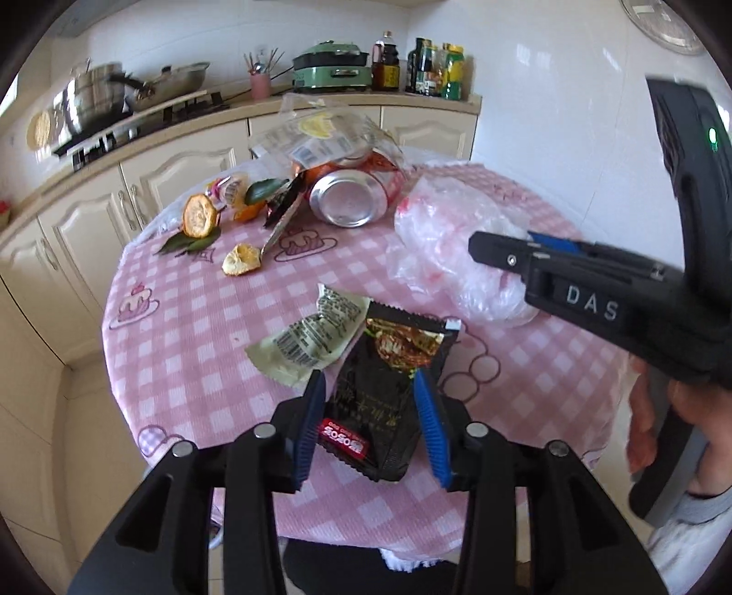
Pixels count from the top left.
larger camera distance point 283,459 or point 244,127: Point 244,127.
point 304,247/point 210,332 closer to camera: Point 210,332.
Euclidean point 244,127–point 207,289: 67 cm.
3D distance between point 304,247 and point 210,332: 11 cm.
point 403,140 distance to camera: 84 cm.
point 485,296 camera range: 15 cm.
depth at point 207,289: 19 cm.
